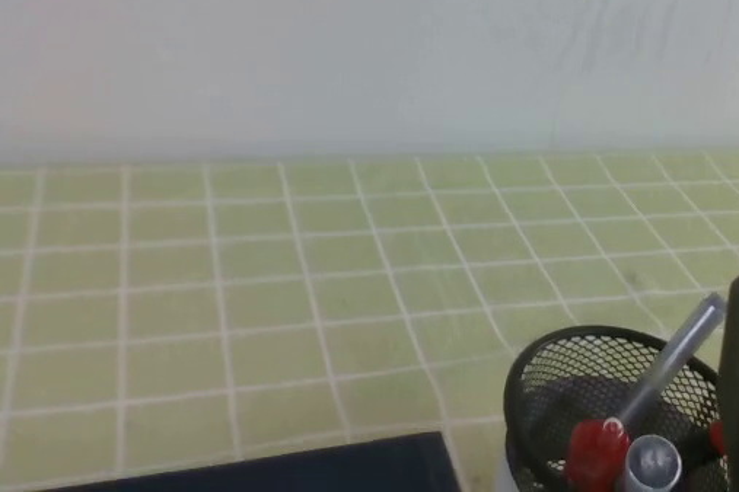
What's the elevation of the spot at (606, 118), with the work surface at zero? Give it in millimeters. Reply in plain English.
It's 23 millimeters up.
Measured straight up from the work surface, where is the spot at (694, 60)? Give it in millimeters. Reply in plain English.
Its height is 73 millimeters.
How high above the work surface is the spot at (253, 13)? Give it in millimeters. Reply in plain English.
It's 102 millimeters up.
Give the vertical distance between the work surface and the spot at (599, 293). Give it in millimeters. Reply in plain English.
It's 0 millimeters up.
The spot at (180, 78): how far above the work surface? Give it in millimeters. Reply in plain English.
It's 56 millimeters up.
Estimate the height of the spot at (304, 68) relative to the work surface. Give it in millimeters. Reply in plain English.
Its height is 65 millimeters.
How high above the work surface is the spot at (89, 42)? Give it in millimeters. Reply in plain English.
Its height is 81 millimeters.
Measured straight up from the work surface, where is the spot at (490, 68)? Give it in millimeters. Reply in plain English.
It's 66 millimeters up.
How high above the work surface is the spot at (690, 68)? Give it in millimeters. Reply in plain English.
Its height is 67 millimeters.
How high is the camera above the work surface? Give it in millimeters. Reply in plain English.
The camera is at 324 millimeters.
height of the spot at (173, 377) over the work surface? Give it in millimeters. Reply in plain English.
Its height is 0 millimeters.
